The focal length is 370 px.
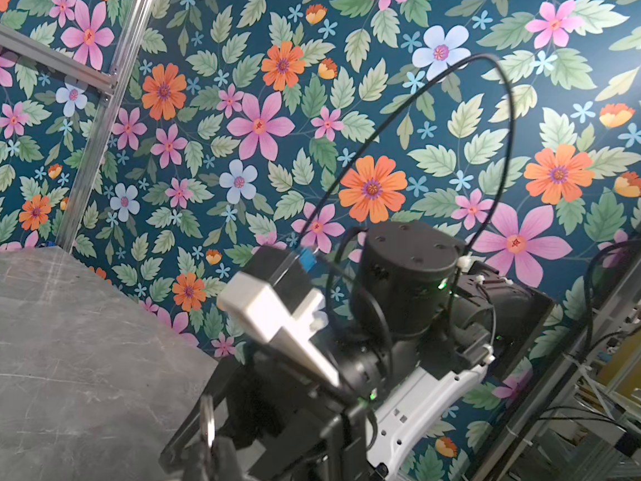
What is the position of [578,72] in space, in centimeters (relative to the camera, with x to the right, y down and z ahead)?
(37.9, -24.3, 72.2)

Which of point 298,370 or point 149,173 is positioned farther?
point 149,173

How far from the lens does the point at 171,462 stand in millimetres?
220

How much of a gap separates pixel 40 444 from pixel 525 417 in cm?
75.2

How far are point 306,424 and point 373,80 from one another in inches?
26.07

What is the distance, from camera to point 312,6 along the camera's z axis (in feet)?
2.482

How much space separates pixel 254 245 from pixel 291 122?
0.250m

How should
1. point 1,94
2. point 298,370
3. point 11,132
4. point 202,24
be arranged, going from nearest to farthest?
point 298,370 → point 1,94 → point 11,132 → point 202,24

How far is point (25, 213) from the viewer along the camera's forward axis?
706 millimetres

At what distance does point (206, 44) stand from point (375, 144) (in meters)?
0.415

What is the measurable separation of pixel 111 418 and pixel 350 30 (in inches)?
29.55

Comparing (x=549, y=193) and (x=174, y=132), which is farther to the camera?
(x=174, y=132)

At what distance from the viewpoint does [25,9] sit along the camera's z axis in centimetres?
54.4

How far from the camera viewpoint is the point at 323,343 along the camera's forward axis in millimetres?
285

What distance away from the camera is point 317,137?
2.546ft

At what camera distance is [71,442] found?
0.406 meters

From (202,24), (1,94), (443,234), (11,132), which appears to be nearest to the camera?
(443,234)

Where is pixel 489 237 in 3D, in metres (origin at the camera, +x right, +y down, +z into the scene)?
(0.275, -0.004, 0.755)

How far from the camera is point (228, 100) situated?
31.18 inches

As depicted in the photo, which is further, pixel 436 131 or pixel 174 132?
pixel 174 132

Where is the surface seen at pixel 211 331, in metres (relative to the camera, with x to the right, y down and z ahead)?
(-0.255, 0.199, 0.834)

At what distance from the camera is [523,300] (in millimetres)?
501

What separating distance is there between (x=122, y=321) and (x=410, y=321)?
61.8 cm
